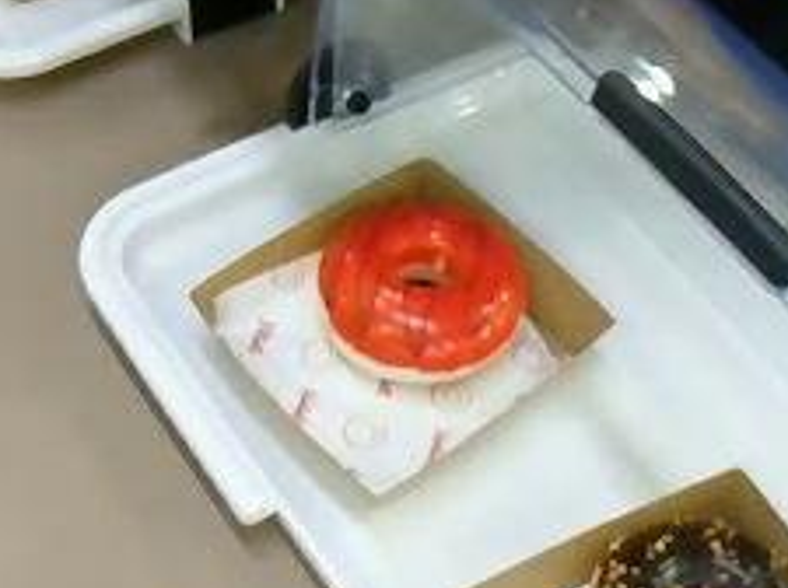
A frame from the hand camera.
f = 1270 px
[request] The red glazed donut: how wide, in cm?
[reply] 8.8
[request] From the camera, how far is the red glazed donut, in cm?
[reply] 55.5
